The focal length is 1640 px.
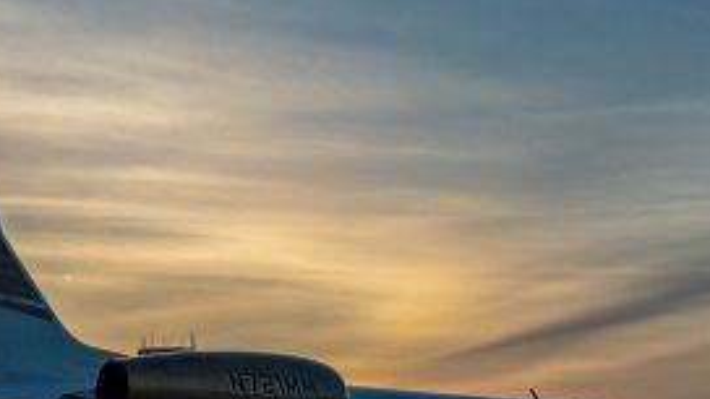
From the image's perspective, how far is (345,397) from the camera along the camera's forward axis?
2150cm

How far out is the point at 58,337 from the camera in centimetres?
2000

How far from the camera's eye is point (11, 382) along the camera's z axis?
19370 millimetres

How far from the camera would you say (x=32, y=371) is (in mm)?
19565
